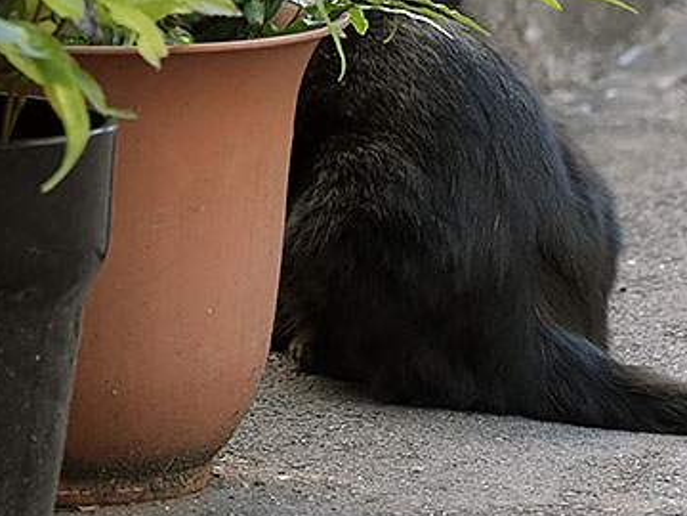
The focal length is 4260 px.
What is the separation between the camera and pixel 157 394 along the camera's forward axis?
521 cm

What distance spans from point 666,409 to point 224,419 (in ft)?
3.03

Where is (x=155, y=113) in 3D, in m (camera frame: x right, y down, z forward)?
(-0.22, -0.17, 5.07)

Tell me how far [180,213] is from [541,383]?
1.12m

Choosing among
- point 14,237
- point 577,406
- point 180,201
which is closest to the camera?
point 14,237

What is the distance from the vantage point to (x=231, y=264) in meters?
5.30

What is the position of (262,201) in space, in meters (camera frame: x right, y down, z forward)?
(-0.10, -0.07, 5.37)

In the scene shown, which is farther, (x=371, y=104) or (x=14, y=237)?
(x=371, y=104)

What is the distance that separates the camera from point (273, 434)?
6.02 m

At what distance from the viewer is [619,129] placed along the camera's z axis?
10136mm

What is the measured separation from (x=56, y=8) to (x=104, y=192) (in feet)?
1.70

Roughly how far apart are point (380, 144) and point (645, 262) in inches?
74.4

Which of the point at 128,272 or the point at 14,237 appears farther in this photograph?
the point at 128,272

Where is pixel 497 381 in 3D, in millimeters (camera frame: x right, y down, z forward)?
(223, 179, 6193)

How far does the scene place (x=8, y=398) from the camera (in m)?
4.51

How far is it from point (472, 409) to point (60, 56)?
2.43 metres

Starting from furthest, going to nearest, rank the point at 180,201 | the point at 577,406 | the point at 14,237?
1. the point at 577,406
2. the point at 180,201
3. the point at 14,237

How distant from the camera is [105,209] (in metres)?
4.55

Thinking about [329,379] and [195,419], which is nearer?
[195,419]

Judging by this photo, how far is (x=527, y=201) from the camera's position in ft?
20.6

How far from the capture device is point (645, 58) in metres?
11.7

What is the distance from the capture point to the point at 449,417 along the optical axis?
6208mm

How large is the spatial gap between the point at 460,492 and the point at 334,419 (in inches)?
24.0
